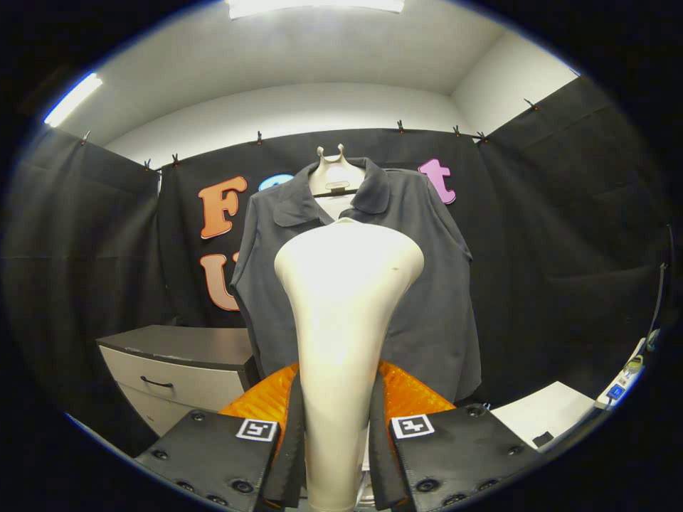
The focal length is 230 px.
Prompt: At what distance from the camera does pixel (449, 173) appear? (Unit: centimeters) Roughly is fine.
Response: Close to 109cm.

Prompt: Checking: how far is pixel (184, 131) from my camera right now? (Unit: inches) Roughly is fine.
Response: 53in from the camera.

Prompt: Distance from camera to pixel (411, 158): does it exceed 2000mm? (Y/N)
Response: N

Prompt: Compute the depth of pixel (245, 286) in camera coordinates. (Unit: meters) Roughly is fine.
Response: Approximately 0.38m.

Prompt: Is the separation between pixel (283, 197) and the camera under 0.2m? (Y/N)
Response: N

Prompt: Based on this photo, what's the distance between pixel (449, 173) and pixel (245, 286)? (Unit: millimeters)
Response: Straight line: 1180mm.

